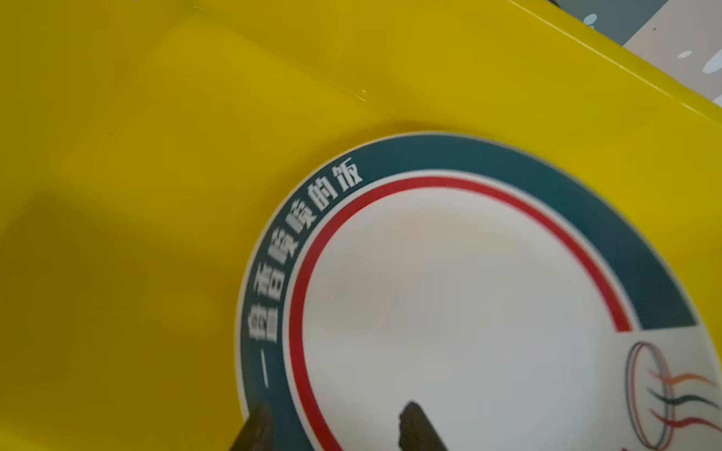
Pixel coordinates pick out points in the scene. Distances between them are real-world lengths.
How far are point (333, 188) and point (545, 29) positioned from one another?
0.117m

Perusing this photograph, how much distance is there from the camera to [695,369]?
0.605 ft

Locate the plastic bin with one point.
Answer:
(39, 118)

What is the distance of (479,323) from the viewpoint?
0.660 ft

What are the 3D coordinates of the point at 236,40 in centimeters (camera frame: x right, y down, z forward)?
(-7.5, -10.4, 21.3)

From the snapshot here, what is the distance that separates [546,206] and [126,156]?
0.739 ft

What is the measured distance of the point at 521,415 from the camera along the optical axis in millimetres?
190

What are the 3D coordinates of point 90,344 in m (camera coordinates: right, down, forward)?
(-0.118, 0.048, 0.155)

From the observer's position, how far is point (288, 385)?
162 mm

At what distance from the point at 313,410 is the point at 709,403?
0.174 metres

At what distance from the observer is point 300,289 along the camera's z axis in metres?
0.177

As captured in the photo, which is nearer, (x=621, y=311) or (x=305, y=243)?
(x=305, y=243)

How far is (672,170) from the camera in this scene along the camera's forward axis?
20.1 centimetres

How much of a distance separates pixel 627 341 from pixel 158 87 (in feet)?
0.914

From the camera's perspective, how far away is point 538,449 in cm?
18.5

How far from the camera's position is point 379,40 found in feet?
0.621
